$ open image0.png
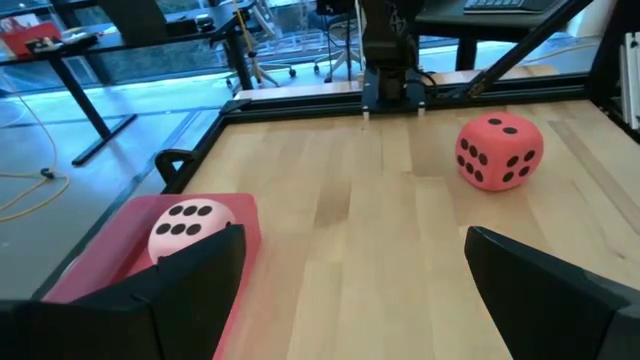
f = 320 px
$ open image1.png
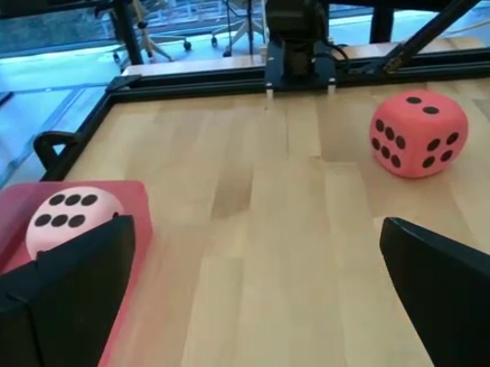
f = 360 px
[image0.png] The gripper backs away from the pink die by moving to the left.
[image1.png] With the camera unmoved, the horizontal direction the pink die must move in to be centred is left.
